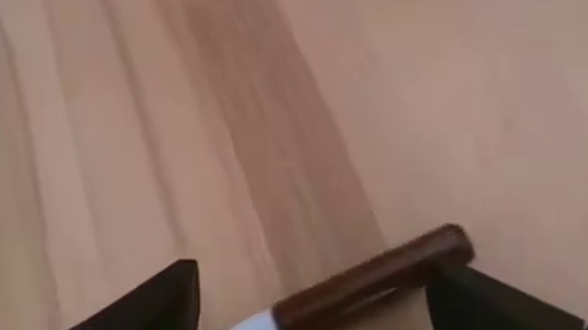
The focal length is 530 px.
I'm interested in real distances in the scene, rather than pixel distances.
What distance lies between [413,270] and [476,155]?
0.111 feet

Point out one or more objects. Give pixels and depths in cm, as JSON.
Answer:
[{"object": "brown-and-white marker", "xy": [340, 301], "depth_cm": 11.6}]

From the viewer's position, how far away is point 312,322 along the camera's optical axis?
4.56 inches

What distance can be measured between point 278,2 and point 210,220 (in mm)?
67

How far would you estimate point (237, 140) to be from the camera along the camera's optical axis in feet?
0.472

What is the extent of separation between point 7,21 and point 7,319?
0.100m

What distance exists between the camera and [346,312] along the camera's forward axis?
11.6cm

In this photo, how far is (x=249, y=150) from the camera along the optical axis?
0.142 metres

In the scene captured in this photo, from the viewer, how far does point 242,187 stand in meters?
0.139

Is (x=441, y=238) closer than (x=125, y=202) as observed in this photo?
Yes

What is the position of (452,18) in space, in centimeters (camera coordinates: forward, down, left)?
(14.2, -3.8, -4.1)

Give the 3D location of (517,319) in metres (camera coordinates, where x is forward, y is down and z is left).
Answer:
(0.077, 0.023, -0.033)

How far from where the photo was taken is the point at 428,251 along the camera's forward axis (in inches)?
4.55

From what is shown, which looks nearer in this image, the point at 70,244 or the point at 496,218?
the point at 496,218

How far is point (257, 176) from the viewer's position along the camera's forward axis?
5.48 inches

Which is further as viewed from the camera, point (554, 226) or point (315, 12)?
point (315, 12)

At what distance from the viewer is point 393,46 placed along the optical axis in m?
0.143

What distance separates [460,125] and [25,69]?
0.443ft
